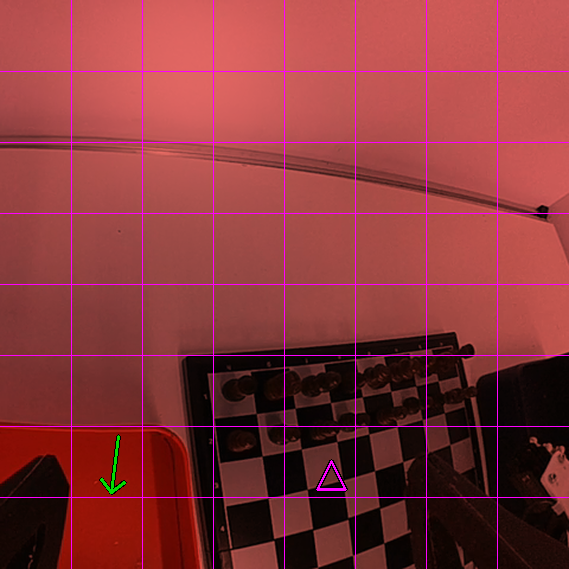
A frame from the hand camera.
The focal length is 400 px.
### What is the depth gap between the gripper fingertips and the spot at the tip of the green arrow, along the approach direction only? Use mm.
92 millimetres

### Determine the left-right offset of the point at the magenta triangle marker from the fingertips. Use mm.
right by 73 millimetres

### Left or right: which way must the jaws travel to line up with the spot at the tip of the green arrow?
left

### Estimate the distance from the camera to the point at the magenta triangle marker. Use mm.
277 millimetres

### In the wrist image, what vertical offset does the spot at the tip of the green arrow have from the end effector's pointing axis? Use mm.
down by 146 millimetres

